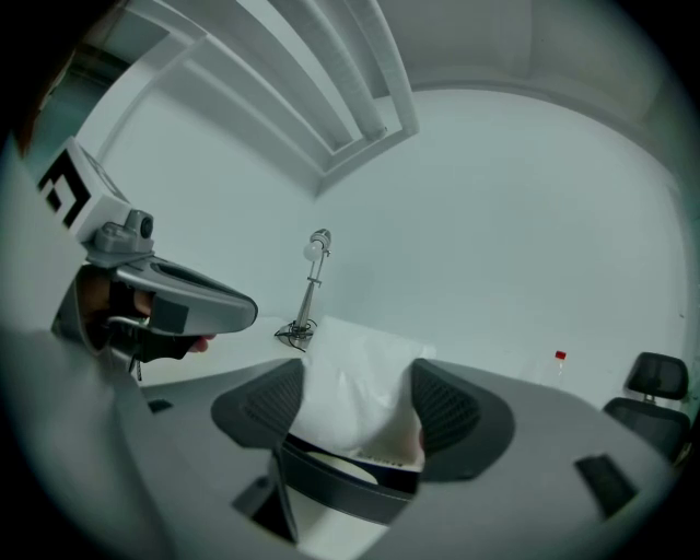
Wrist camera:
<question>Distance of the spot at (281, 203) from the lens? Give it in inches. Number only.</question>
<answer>29.1</answer>
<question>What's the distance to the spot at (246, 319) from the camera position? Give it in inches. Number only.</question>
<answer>4.3</answer>
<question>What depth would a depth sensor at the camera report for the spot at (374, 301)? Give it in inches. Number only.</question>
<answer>25.1</answer>
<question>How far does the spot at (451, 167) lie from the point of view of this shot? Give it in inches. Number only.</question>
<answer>22.6</answer>
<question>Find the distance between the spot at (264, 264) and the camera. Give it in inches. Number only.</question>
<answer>28.6</answer>
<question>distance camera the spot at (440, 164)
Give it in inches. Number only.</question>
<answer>23.6</answer>
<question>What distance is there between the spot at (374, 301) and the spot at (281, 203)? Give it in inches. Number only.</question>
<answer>25.2</answer>
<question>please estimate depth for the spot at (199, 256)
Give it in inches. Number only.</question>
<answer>18.9</answer>
